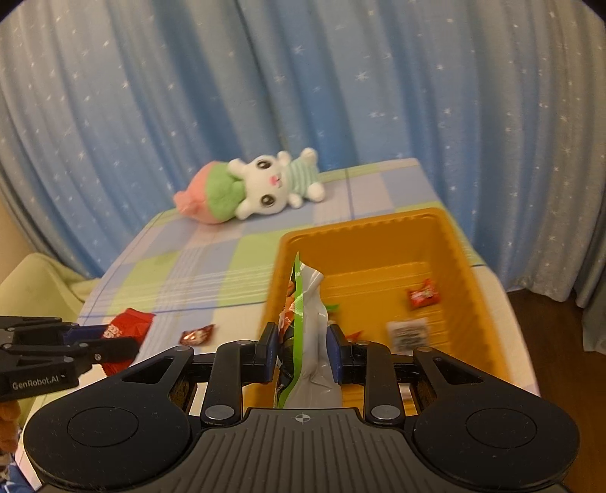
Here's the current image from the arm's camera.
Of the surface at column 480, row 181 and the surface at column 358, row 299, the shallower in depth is the surface at column 358, row 299.
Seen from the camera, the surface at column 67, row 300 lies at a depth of 1.054 m.
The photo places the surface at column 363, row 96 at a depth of 0.597 m.
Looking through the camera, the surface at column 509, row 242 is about 0.735 m away.
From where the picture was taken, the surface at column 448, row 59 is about 0.523 m away.
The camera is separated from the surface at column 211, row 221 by 0.600 m.
